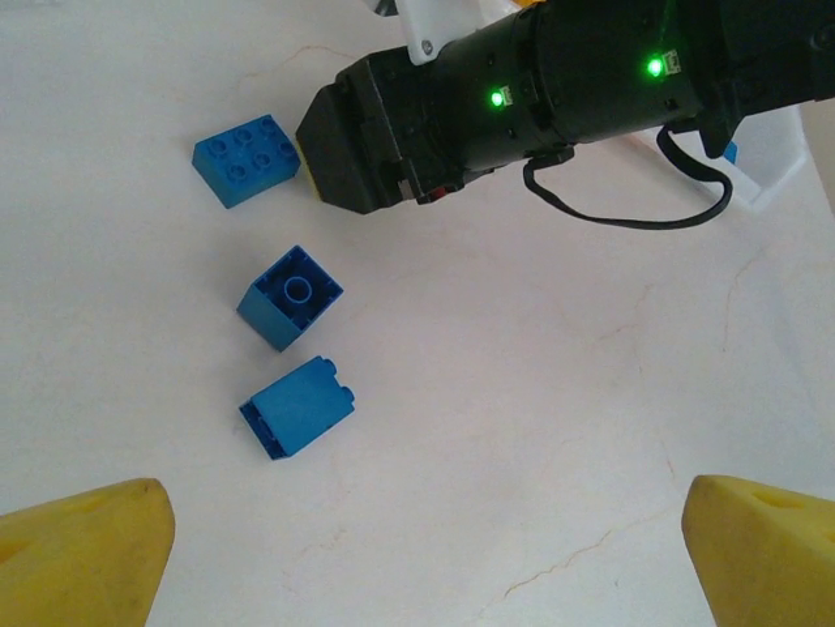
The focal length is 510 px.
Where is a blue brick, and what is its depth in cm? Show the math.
Location: (251, 157)
Opposite edges: (231, 129), (261, 191)
Size in the image = sqrt((261 - 231)**2 + (191 - 129)**2) = 69 px
Real size ~ 3.5 cm
Depth = focal length * real size / size in the image = 510 * 3.5 / 69 = 25.9 cm
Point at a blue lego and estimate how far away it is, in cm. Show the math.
Location: (288, 414)
Opposite edges: (257, 436), (337, 383)
Size in the image = sqrt((337 - 257)**2 + (436 - 383)**2) = 96 px
Real size ~ 4.6 cm
Depth = focal length * real size / size in the image = 510 * 4.6 / 96 = 24.4 cm
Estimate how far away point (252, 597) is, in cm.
22.8
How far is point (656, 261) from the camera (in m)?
0.445
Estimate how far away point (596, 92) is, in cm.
17.3
